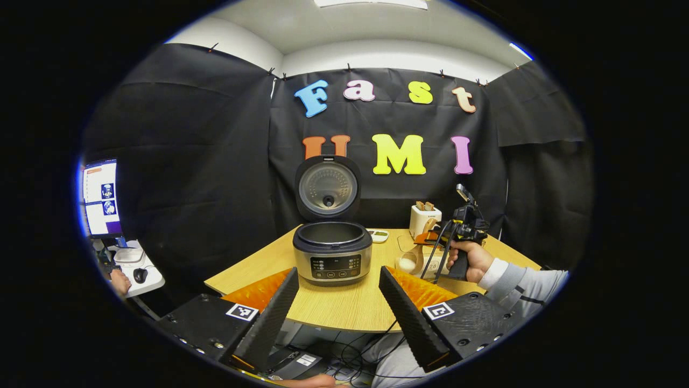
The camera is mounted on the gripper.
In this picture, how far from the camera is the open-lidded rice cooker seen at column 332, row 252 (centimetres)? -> roughly 38.4 cm
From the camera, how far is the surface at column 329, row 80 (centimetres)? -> roughly 100.8 cm
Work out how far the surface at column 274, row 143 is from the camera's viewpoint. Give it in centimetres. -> roughly 105.4 cm
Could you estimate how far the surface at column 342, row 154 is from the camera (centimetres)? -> roughly 104.7 cm
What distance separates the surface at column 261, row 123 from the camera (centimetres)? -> roughly 98.0 cm
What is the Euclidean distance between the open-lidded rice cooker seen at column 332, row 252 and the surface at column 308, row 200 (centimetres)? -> roughly 22.8 cm
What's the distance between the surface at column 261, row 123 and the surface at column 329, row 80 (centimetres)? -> roughly 61.4 cm
